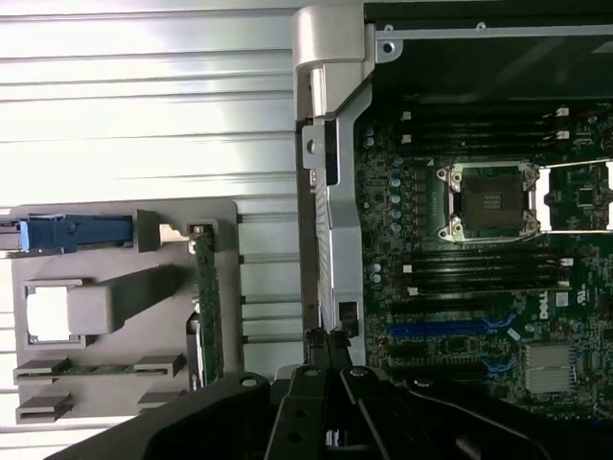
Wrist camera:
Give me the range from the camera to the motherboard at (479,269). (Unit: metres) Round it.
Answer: 0.35 metres
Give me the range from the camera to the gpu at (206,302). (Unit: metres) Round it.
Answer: 0.30 metres
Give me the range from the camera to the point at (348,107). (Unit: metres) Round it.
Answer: 0.21 metres
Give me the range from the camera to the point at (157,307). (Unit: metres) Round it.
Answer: 0.36 metres
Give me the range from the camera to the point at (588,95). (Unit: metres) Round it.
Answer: 0.34 metres
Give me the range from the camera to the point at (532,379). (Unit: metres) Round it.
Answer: 0.35 metres
